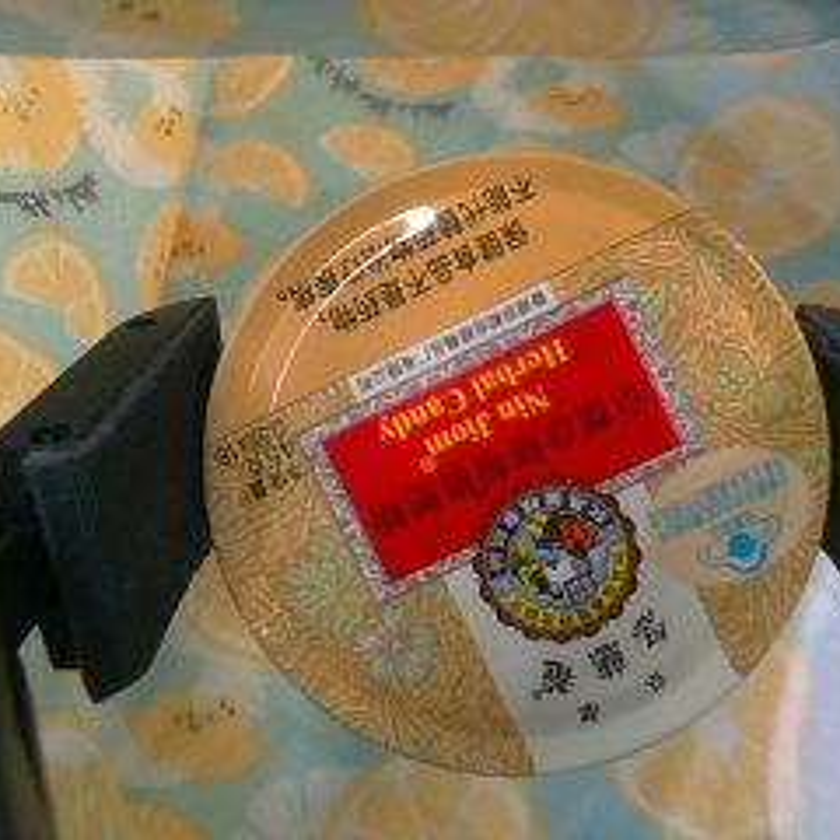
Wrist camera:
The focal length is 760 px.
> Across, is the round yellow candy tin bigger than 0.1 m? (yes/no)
No.
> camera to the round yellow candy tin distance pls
0.078 m.
